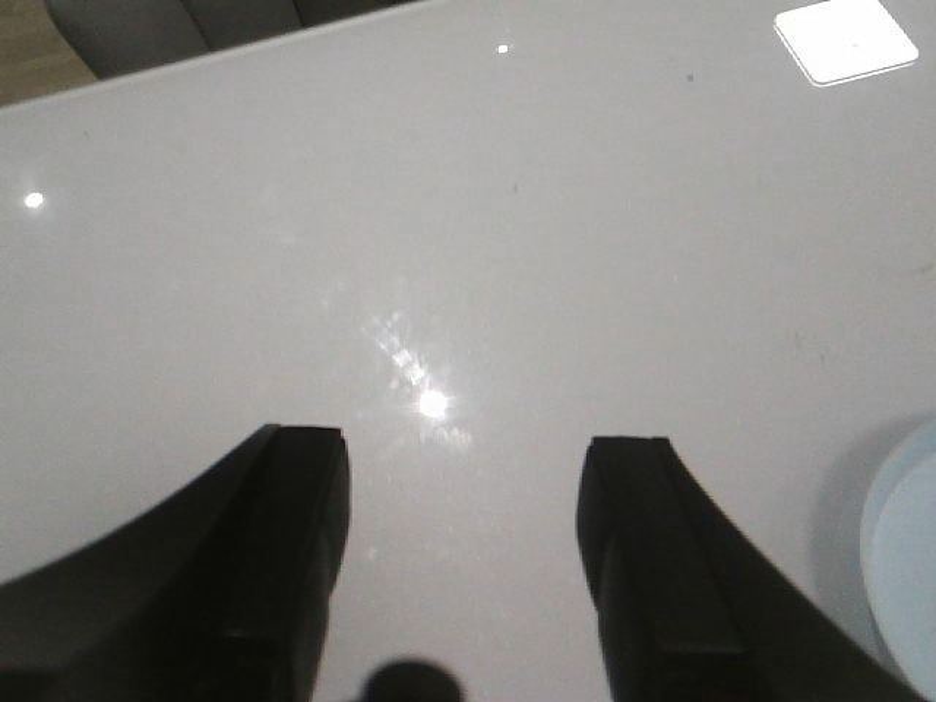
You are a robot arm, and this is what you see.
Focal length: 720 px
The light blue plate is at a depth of 35 cm.
